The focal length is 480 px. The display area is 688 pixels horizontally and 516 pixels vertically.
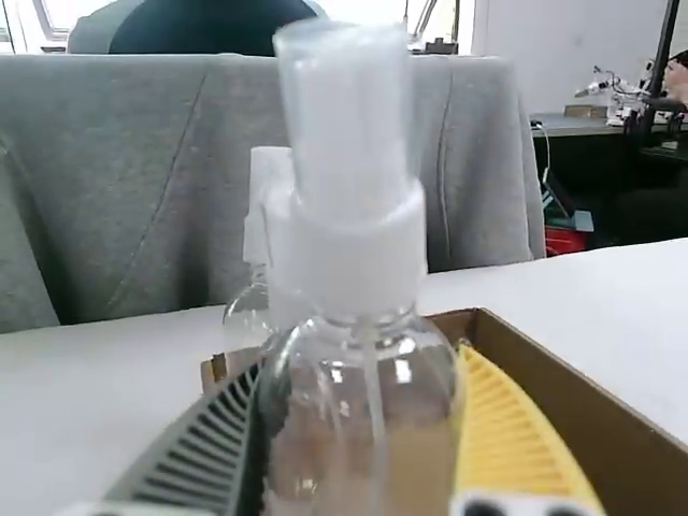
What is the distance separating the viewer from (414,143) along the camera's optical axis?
44.3cm

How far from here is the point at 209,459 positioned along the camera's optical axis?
0.277 ft

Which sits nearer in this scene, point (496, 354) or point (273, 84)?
point (496, 354)

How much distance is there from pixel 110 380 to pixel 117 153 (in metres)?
0.179

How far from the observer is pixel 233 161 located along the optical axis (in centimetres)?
40.0

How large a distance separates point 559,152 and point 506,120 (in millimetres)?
1698

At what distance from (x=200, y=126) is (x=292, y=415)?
1.109 ft

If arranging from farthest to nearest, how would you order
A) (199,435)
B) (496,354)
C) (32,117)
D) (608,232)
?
(608,232) > (32,117) > (496,354) > (199,435)

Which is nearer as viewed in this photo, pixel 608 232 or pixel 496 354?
pixel 496 354

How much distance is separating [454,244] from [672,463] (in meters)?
0.349

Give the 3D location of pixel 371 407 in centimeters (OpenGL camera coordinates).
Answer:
(0.5, -2.9, -9.3)

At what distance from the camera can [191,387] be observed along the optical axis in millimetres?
318

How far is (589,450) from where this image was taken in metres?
0.213

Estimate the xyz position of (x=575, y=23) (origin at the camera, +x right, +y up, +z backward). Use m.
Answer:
(1.283, 1.317, -2.711)

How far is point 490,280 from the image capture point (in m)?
0.488

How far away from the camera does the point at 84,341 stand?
38.1cm

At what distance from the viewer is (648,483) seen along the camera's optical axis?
18.5 centimetres

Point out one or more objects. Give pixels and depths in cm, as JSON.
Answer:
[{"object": "bottle", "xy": [356, 392], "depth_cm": 9.4}]
